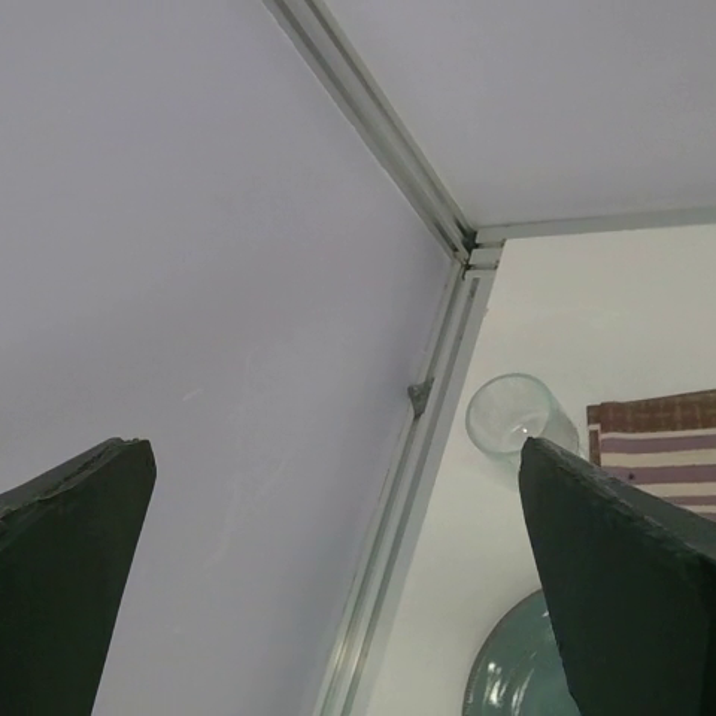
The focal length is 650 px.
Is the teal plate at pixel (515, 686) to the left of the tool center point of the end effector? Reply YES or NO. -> NO
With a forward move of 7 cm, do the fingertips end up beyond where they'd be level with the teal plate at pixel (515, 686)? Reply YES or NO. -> YES
